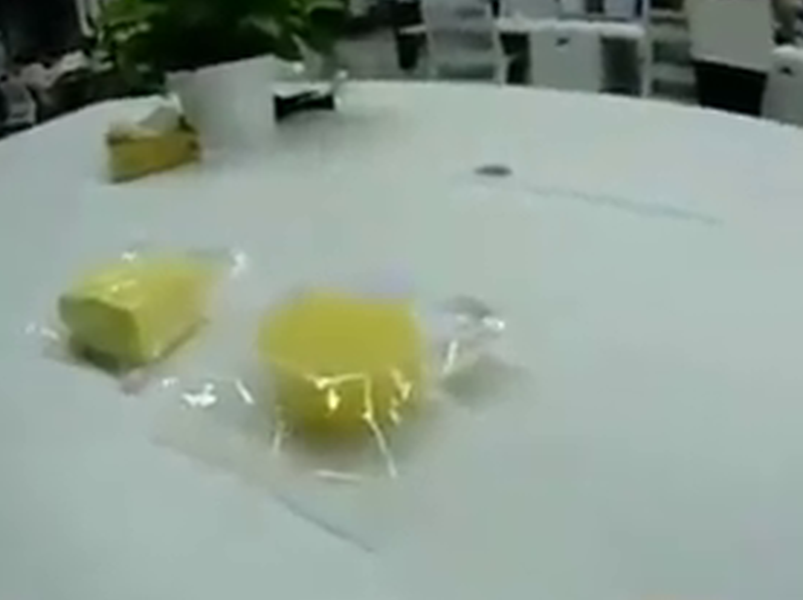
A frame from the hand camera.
Jaw opening for the yellow silicone block @ column 346, row 355? No need to be exact. Tell me briefly.
=> Roughly 74 mm.
Estimate the distance from the camera to the potted plant @ column 210, row 21. No need to be exact. Tell me briefly.
=> 749 mm.
What distance is the yellow silicone block @ column 346, row 355 from the camera at? No need to be exact. Answer in a sentence.
=> It's roughly 284 mm from the lens.
Can you measure the potted plant @ column 210, row 21 to the yellow silicone block @ column 346, row 355? No need to be exact. Tell me briefly.
=> Roughly 676 mm.
